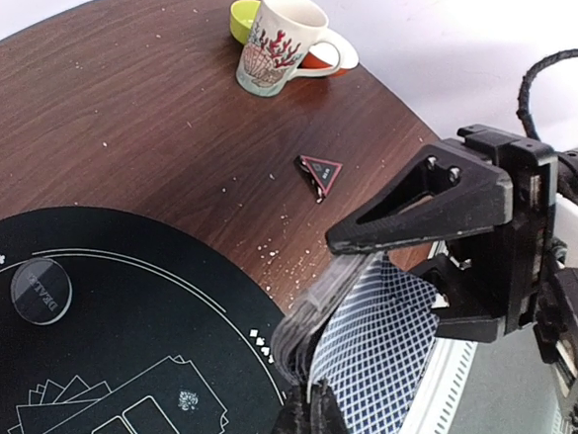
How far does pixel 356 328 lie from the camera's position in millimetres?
118

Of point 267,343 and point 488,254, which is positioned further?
point 267,343

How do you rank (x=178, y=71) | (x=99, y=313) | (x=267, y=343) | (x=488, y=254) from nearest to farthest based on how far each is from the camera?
(x=488, y=254) → (x=99, y=313) → (x=267, y=343) → (x=178, y=71)

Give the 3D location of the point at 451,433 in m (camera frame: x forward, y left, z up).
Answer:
(0.342, -0.214, -0.290)

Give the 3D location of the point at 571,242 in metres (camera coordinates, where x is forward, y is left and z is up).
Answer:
(0.102, -0.116, -0.010)

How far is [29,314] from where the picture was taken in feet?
0.75

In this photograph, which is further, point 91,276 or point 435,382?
point 435,382

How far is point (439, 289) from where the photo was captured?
17.0 centimetres

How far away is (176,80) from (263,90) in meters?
0.12

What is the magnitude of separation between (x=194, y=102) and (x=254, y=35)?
11.9 cm

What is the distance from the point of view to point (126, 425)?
22.7cm

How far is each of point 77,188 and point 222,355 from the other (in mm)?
227

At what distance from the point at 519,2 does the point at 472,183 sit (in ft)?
1.98

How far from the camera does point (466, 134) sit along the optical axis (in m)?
0.15

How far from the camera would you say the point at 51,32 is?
364 mm

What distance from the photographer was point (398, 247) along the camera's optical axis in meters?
0.13

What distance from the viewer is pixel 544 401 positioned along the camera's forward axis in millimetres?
443

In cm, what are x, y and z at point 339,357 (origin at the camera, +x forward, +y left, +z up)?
(10.7, -1.7, -4.8)

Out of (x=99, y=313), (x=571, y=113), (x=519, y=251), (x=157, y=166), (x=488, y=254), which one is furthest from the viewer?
(x=571, y=113)

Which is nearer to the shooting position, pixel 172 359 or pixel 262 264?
pixel 172 359

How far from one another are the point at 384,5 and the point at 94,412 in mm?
798

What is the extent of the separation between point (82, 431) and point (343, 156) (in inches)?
18.32

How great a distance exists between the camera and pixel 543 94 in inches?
19.40
